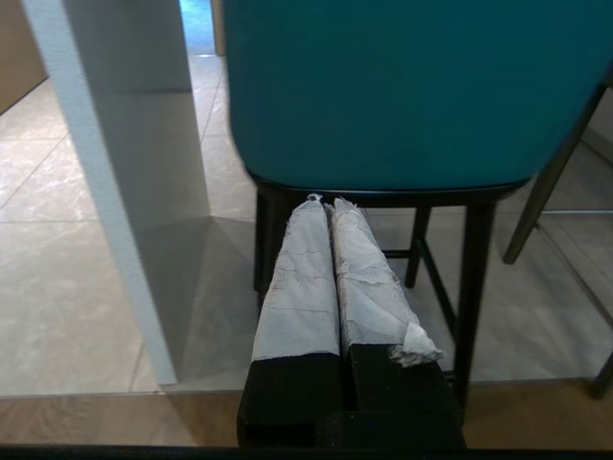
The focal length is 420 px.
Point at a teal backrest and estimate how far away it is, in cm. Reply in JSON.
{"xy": [398, 93], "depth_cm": 37.8}
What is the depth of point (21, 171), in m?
1.615
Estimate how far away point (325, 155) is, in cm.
43.4
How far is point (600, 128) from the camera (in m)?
1.665
